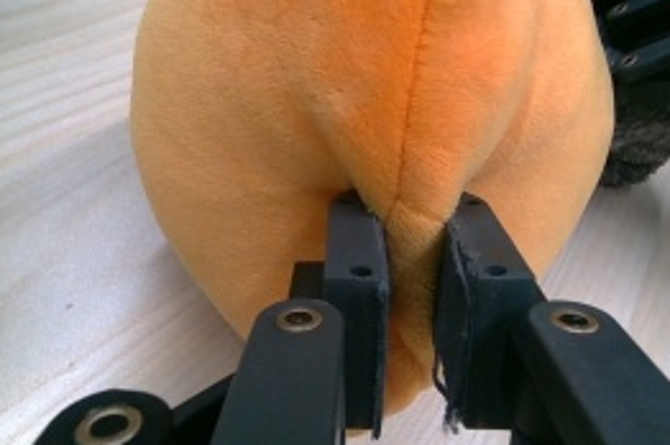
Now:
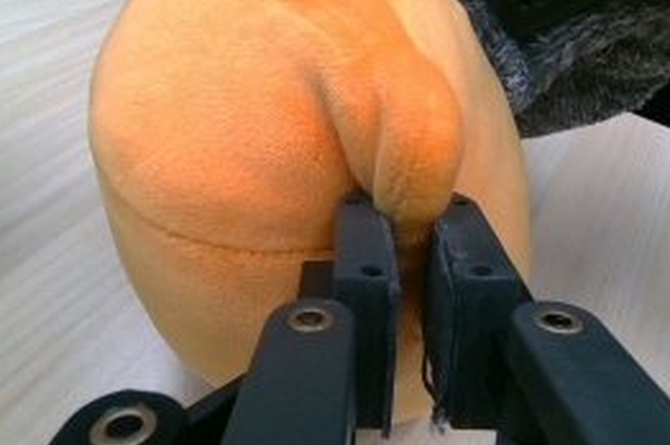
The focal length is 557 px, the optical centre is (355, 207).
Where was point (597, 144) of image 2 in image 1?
hidden
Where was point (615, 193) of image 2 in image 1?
hidden
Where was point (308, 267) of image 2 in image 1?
on the gripper
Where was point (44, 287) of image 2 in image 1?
[25, 80]
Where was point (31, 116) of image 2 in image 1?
out of view
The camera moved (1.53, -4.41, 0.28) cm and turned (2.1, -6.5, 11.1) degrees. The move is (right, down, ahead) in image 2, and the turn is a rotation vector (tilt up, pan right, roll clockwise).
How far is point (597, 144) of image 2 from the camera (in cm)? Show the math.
Match in image 1: hidden, so can't triangulate
Estimated depth ≈ 30.4 cm
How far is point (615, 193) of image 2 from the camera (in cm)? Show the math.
Match in image 1: hidden, so can't triangulate
Estimated depth ≈ 27.5 cm
